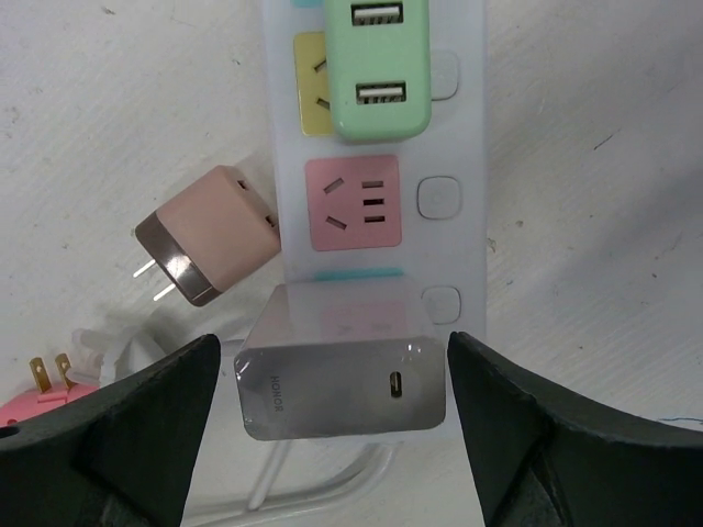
After a quarter turn counterclockwise, is the white power strip below or above the pink plug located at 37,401?
=> Above.
Asked which side of the pink plug the white power strip is on, which answer would be a lie, left or right?
=> Left.
If the camera's view of one object were obstructed by the other after lining them up, which would be getting obstructed, the green USB adapter located at 377,37 or the pink plug?
=> The pink plug.
Suppose a depth sensor read the brown adapter located at 213,235 as exactly as far away as the green USB adapter located at 377,37, and the reading for the green USB adapter located at 377,37 was accurate. Was the reading for the brown adapter located at 213,235 too high or too low?
=> Too low.
To decrease the gap between the green USB adapter located at 377,37 and the brown adapter located at 213,235 by moving only the green USB adapter located at 377,37, do I sweep it right or left in the image?
=> Left.
Would taping a card over the right half of the image leave the brown adapter located at 213,235 mostly uncovered?
=> Yes.
